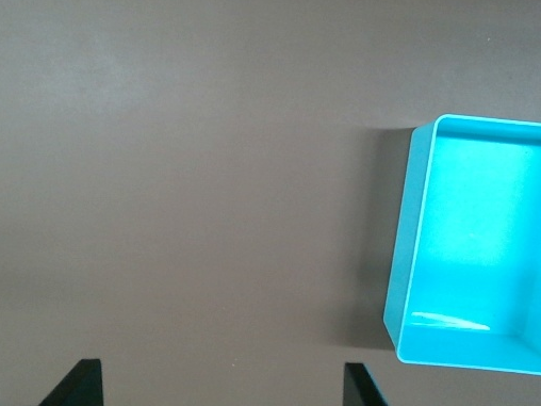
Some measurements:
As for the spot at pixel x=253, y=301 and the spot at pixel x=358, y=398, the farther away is the spot at pixel x=253, y=301.
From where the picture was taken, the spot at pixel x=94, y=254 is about 620 millimeters away.
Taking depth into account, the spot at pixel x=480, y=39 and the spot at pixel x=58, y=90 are 601 millimeters apart.
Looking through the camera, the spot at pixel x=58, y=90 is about 585 millimeters away.
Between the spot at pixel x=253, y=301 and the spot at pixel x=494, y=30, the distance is 518 millimeters.
